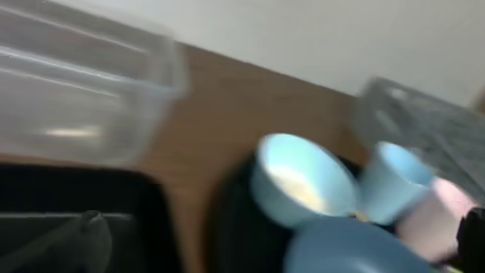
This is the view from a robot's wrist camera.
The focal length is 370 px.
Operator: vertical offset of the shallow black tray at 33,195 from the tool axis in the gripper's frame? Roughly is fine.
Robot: Move the gripper 0.10 meters down.
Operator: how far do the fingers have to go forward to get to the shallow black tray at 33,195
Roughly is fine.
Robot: Close to 0.13 meters.
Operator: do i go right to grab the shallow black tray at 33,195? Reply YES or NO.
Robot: NO
